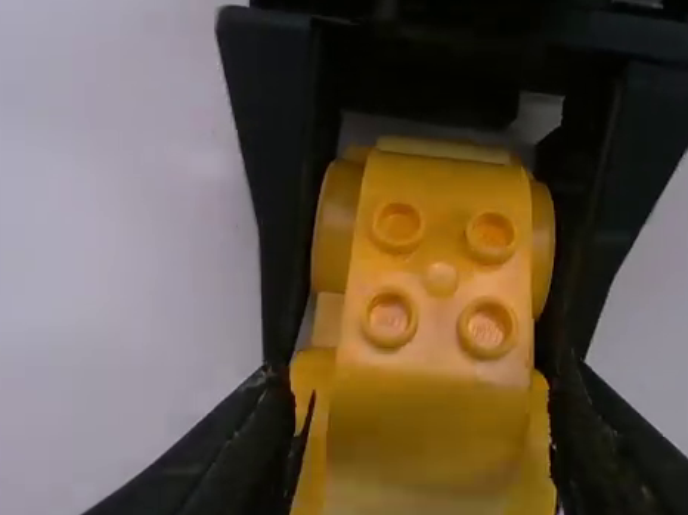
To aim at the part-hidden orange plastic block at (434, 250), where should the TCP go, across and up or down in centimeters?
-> Right 0.3 cm, up 1.6 cm.
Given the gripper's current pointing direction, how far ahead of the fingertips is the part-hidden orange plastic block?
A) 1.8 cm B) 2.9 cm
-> A
